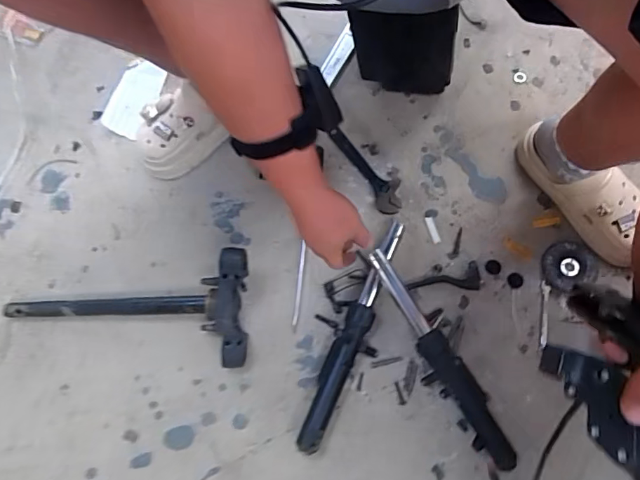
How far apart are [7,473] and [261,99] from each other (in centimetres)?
65.9

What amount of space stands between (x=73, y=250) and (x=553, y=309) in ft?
2.53

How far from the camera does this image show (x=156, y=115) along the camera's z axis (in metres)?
0.82

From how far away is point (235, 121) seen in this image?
17.75 inches

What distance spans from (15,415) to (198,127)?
1.632 ft

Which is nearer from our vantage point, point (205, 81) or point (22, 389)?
point (205, 81)

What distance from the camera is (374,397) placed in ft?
2.31

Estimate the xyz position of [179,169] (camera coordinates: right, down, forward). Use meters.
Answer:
(-0.228, -0.121, 0.859)

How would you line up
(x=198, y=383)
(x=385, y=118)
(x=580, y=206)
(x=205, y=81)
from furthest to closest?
(x=385, y=118), (x=198, y=383), (x=580, y=206), (x=205, y=81)

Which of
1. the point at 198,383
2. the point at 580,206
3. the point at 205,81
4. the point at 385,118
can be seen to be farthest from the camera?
the point at 385,118

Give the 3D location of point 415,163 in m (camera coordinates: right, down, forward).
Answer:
(0.169, -0.133, 0.798)

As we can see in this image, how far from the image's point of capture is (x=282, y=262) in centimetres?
78.7

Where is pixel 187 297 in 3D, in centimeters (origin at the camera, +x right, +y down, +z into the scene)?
(-18.9, 8.5, 75.6)

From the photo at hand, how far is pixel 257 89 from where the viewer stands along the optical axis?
1.415ft

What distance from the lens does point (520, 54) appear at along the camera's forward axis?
2.674 ft

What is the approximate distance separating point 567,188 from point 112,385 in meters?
0.75

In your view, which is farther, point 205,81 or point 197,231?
point 197,231

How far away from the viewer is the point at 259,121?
0.45m

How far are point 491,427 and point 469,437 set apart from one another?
3.8cm

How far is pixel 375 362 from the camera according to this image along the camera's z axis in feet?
2.35

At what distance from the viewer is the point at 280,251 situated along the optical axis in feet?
2.61

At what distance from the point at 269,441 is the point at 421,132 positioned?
0.55 meters

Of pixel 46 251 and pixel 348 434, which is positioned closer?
pixel 348 434
